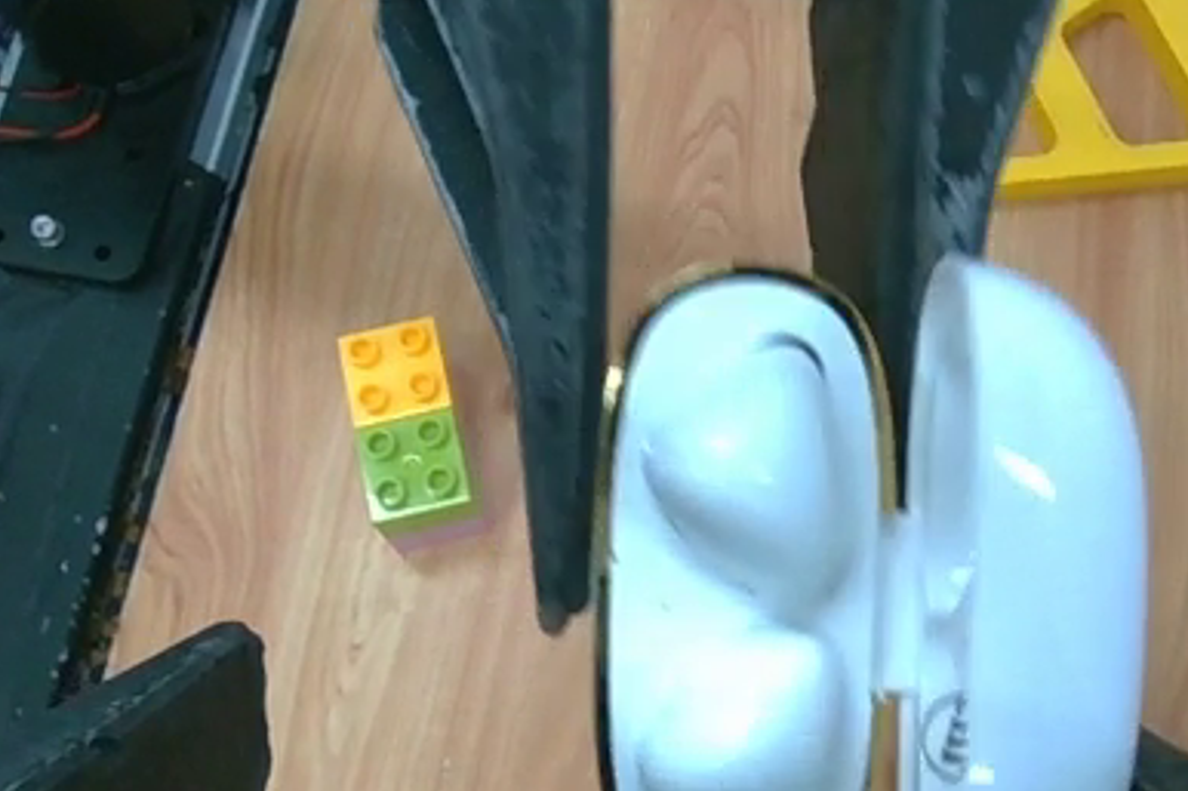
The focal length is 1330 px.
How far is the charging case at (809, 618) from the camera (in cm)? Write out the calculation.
Real span ≈ 3.9 cm
Edge pixels: (601, 618), (1143, 618)
Apparent span = 1143 - 601 = 542 px
Distance from the camera = focal length · real span / apparent span = 1330 · 3.9 / 542 = 9.6 cm
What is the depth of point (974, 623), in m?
0.09
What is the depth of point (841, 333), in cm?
10.2
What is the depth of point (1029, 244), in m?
0.47
